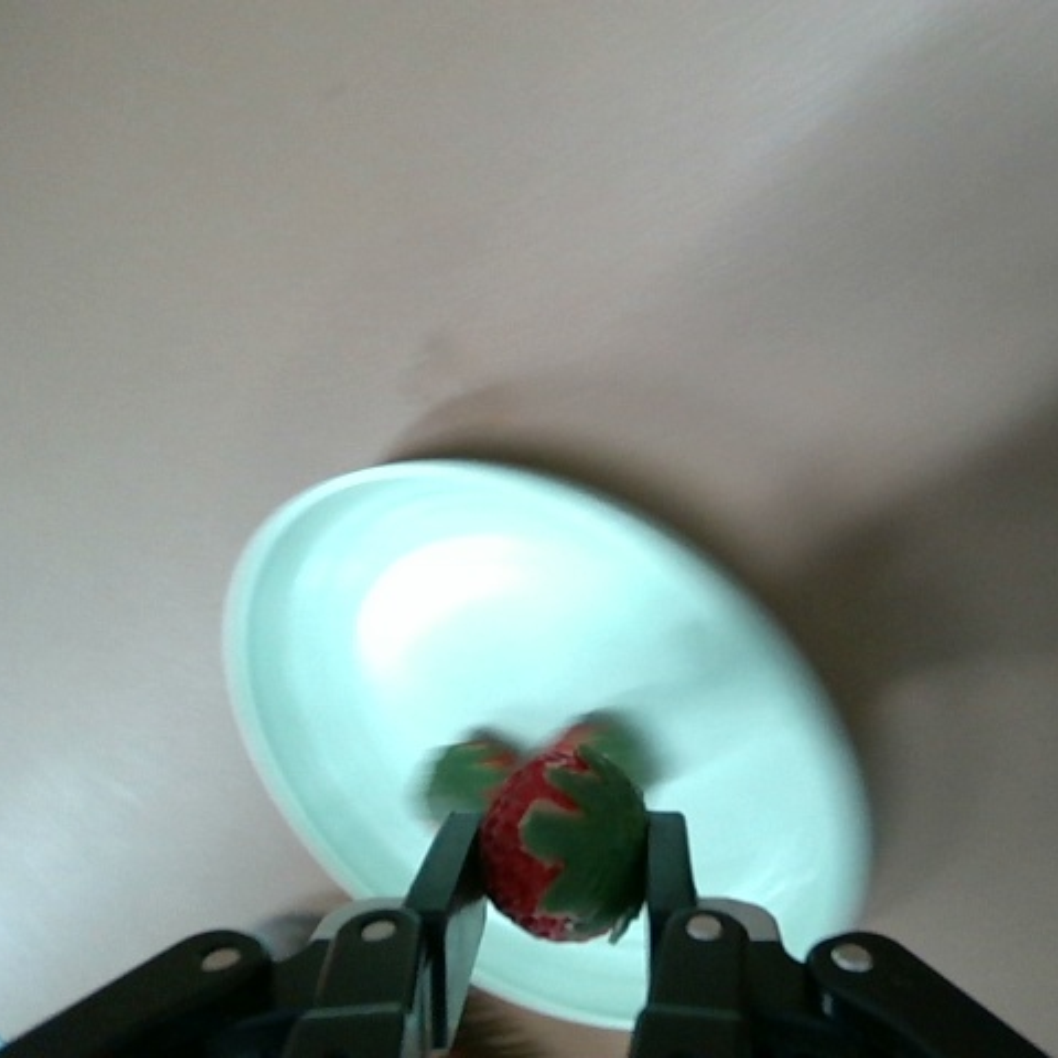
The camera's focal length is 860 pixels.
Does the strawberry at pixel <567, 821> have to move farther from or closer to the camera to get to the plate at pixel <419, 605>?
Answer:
farther
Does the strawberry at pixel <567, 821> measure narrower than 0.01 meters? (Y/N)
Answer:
N
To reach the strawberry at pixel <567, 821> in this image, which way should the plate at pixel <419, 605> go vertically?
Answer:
down
